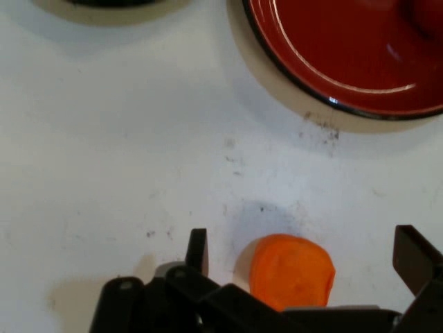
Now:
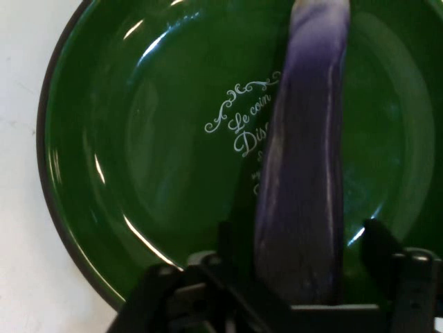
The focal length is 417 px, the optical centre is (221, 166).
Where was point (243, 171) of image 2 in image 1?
out of view
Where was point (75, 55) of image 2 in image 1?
out of view
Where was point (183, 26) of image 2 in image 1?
out of view
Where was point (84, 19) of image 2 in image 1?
out of view
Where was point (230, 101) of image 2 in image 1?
out of view
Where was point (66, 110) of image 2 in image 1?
out of view
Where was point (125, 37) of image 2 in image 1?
out of view
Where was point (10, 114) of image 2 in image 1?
out of view
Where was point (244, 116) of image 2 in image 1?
out of view
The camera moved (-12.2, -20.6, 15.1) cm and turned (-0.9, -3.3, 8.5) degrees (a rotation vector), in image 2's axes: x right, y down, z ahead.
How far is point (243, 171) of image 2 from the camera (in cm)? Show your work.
Match in image 1: out of view, so can't triangulate
Depth by eye ~ 22.9 cm
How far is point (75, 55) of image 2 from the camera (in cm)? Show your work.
Match in image 1: out of view, so can't triangulate
Depth by eye ~ 21.5 cm
